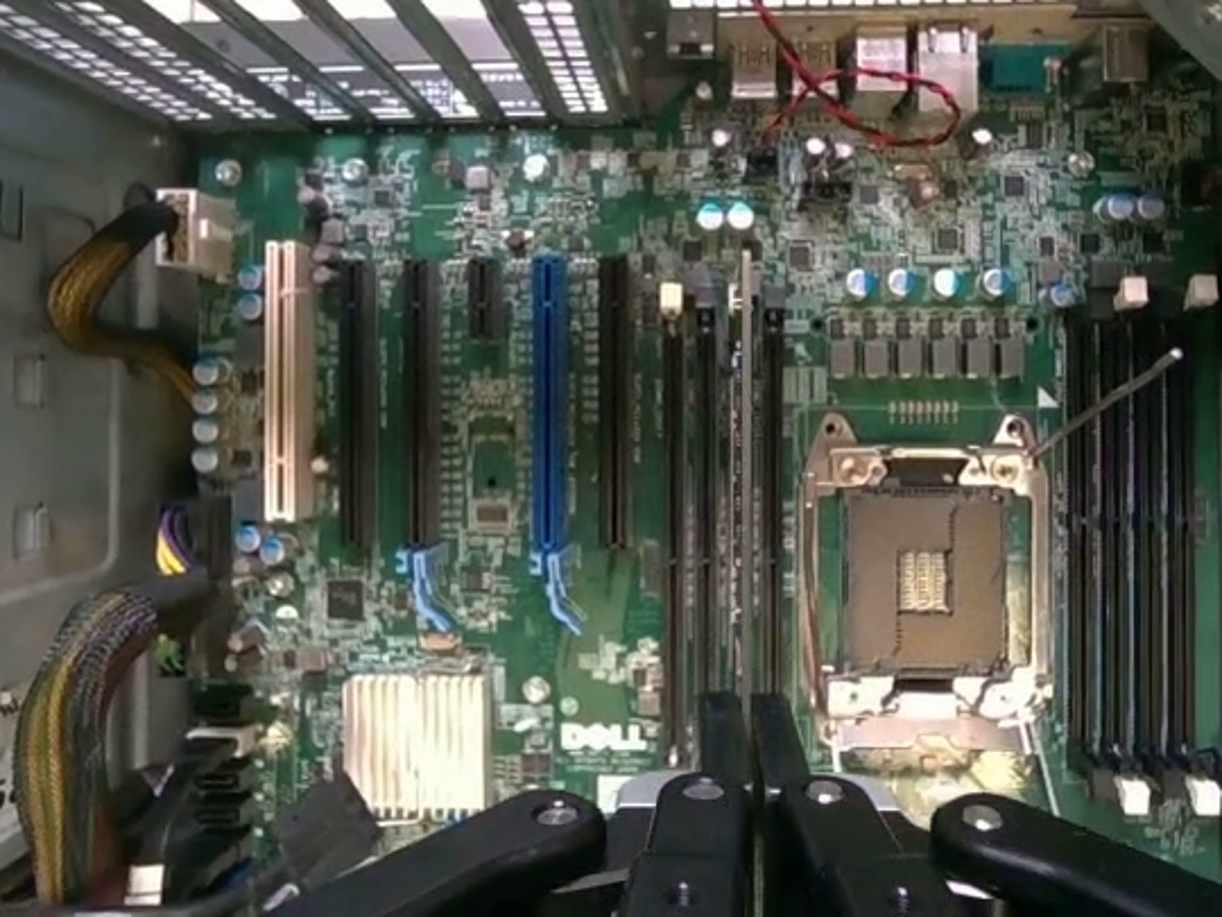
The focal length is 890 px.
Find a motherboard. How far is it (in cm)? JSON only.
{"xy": [596, 429], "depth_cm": 28.1}
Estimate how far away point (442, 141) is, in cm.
28.5
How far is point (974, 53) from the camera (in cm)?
24.9
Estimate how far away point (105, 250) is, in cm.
22.0
